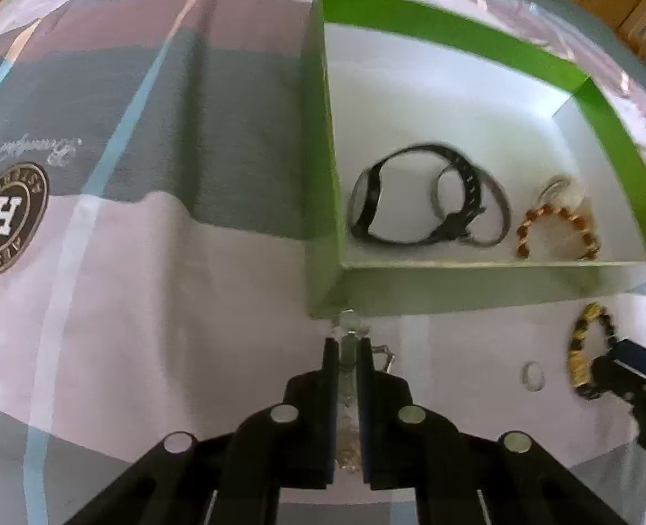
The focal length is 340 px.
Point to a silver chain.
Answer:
(349, 321)

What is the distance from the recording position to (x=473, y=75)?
0.783 feet

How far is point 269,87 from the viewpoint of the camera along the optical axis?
0.700 ft

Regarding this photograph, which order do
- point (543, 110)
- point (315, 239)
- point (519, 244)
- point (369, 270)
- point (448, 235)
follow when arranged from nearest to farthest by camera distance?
point (369, 270)
point (315, 239)
point (448, 235)
point (519, 244)
point (543, 110)

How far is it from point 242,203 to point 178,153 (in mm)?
46

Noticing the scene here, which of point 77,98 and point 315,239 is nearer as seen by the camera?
point 315,239

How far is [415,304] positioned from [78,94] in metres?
0.272

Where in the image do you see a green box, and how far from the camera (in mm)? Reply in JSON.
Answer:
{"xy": [457, 275], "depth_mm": 111}

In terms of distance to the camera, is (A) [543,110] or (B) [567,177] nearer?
(B) [567,177]

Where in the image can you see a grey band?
(490, 219)

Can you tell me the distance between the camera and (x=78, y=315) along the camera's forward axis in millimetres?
137

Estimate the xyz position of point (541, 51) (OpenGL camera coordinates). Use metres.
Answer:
(0.182, 0.181, -0.205)

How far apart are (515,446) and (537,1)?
95.8cm

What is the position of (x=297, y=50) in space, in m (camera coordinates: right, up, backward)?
(-0.023, 0.169, -0.236)

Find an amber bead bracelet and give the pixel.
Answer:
(557, 231)

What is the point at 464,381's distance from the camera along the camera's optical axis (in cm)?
16.1

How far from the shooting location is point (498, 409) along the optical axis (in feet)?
0.516

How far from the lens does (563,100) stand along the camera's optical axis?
0.252 meters

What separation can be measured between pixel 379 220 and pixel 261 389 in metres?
0.108

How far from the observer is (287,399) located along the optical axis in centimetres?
8.8

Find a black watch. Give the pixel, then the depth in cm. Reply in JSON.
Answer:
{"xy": [373, 201], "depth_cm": 15.5}

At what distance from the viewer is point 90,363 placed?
130 mm
